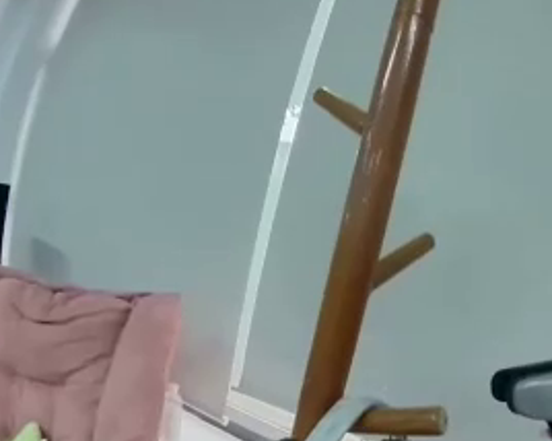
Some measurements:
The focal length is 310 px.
> distance camera point column 44, row 266
(in inches) Answer in a sentence.
In this image, the depth of point column 44, row 266 is roughly 54.0 inches.
> distance camera point column 85, row 285
(in inches) Answer in a sentence.
In this image, the depth of point column 85, row 285 is roughly 45.9 inches.
> distance camera the rack seen at column 380, row 159
(in inches) Answer in a sentence.
In this image, the depth of the rack seen at column 380, row 159 is roughly 7.9 inches.
> distance camera point column 456, row 273
(in inches) Answer in a sentence.
In this image, the depth of point column 456, row 273 is roughly 22.3 inches.
> distance camera point column 66, row 141
(in inches) Answer in a sentence.
In this image, the depth of point column 66, row 141 is roughly 55.2 inches.
> distance camera point column 380, row 353
(in inches) Answer in a sentence.
In this image, the depth of point column 380, row 353 is roughly 24.0 inches.
> How far from the camera would you say point column 143, row 40 is? (in inches) Answer in a sentence.
Point column 143, row 40 lies at roughly 48.3 inches from the camera.
